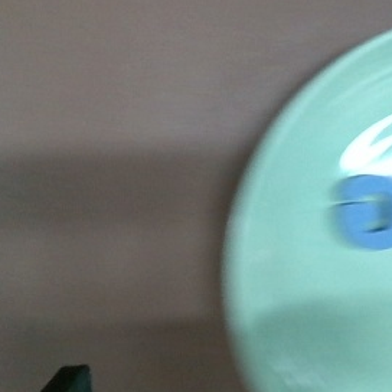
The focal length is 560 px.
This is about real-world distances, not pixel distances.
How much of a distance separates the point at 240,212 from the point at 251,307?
3.7 cm

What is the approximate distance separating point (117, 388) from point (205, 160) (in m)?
0.098

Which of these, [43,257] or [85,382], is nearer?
[85,382]

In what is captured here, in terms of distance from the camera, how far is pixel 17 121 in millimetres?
231

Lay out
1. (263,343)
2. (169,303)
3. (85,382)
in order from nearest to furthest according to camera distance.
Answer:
1. (85,382)
2. (263,343)
3. (169,303)

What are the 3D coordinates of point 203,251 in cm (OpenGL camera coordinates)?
(0.4, -2.2, -22.9)

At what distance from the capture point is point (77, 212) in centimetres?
23.2

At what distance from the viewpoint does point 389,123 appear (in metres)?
0.211

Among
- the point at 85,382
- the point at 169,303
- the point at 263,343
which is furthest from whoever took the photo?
the point at 169,303

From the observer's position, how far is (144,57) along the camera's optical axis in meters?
0.226

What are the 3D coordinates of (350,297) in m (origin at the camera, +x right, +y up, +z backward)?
(0.062, -0.041, -0.219)

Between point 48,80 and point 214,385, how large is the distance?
13.9 centimetres

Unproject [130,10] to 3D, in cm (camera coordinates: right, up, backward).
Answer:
(-2.5, 7.4, -22.5)

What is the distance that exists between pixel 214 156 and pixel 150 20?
0.059 meters

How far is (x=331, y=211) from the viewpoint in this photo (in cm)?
21.7

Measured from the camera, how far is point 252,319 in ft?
0.689

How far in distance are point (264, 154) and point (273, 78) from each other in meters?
0.041

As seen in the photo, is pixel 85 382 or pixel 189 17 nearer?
pixel 85 382

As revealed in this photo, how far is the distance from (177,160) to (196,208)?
20mm

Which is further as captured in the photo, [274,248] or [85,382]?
[274,248]

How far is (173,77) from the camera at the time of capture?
22.5 centimetres

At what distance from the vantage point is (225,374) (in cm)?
23.1

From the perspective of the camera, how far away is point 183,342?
0.761ft
